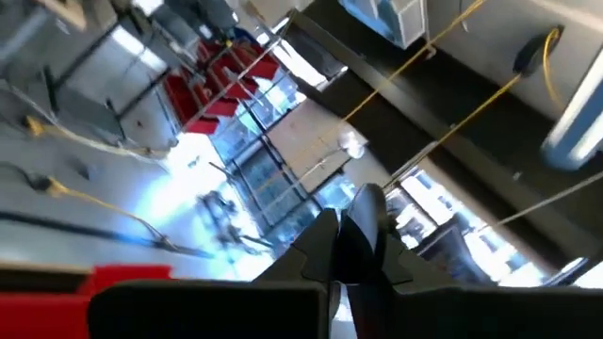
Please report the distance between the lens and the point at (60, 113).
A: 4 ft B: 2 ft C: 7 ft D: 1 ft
C
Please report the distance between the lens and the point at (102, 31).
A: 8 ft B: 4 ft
A
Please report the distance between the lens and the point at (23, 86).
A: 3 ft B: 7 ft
B
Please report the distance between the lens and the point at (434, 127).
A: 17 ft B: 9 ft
B
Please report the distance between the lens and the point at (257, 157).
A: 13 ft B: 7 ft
A
